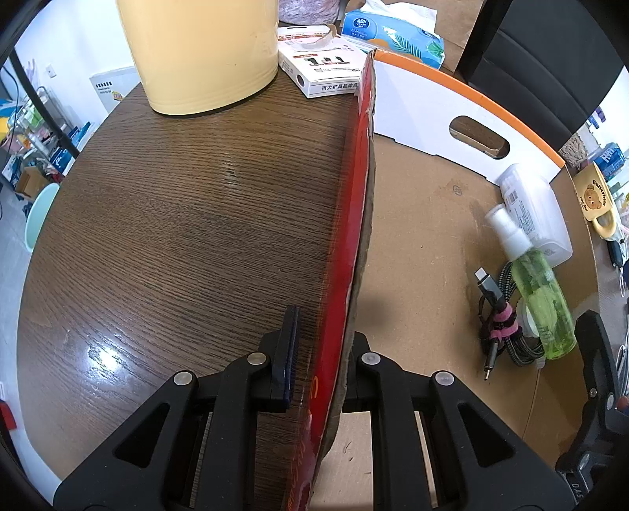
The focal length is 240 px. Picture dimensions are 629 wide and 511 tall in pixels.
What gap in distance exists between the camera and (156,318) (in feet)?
0.388

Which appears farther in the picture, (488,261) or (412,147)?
(412,147)

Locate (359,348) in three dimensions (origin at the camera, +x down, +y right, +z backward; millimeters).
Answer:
(38, 18, -87)

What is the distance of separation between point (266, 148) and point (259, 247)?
0.248 ft

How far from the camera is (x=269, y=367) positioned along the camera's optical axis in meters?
0.076

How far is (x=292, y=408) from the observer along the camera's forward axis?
0.111 metres

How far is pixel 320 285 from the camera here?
136 millimetres

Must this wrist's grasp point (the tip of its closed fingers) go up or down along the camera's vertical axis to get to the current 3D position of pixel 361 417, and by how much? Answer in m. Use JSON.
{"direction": "down", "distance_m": 0.060}

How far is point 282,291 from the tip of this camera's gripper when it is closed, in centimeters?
2.1

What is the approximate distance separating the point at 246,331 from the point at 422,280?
0.110 m

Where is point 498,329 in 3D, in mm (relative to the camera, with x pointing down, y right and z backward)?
(55, 127, -124)

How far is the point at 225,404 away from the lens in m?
0.055

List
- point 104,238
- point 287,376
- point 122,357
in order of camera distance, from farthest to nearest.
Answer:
point 104,238 > point 122,357 > point 287,376

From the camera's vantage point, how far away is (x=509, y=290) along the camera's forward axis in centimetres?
13.8

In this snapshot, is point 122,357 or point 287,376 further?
point 122,357

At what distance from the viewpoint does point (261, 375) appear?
7.3 centimetres

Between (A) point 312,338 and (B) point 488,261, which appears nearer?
(A) point 312,338

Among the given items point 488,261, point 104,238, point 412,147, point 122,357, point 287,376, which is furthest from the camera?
point 412,147

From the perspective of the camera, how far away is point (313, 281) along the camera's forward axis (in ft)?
0.447

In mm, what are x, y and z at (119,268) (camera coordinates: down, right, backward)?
(12, -129, -124)

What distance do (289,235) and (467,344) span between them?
140 millimetres

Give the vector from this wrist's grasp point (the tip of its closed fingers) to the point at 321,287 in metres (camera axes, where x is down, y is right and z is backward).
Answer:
(-0.014, 0.005, -0.005)

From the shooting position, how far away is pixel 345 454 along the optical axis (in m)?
0.104

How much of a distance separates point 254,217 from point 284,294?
0.166 feet

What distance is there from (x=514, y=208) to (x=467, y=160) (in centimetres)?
6.1

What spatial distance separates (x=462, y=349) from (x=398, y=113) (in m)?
0.174

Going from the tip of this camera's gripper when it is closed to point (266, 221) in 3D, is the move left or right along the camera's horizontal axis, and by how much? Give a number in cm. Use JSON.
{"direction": "left", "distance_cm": 2.8}
